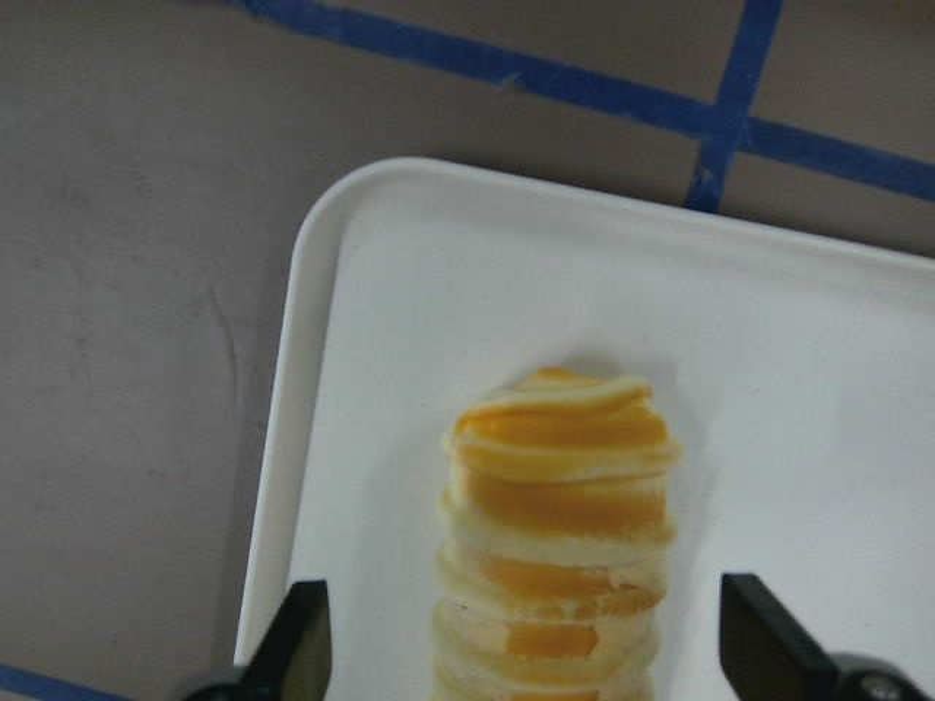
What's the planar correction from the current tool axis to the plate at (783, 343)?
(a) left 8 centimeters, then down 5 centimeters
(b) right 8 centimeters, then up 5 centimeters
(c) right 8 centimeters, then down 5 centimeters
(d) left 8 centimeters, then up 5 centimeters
b
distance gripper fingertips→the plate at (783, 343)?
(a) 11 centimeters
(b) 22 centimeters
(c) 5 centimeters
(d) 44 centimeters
a
